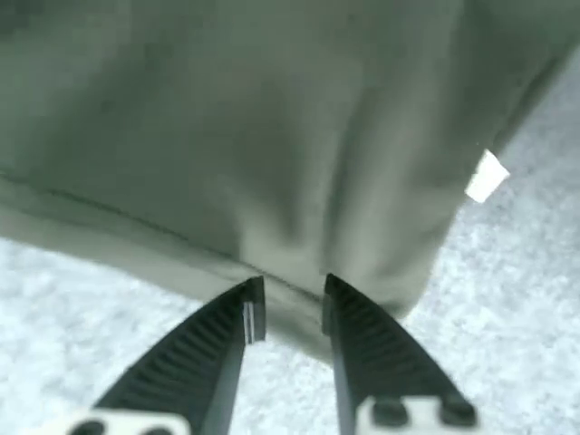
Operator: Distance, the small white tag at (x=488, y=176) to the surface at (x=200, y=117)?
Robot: 10.3 cm
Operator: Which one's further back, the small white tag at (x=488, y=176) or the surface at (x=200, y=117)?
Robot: the small white tag at (x=488, y=176)
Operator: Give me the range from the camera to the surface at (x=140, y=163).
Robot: 12.4 cm
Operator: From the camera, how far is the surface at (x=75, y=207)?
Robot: 12.7 cm
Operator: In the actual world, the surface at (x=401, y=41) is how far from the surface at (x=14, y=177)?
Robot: 12.0 cm
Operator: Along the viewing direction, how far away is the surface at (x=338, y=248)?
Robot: 14.3 cm
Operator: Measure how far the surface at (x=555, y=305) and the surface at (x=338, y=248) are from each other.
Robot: 10.9 cm
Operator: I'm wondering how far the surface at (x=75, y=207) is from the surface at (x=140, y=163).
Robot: 2.5 cm
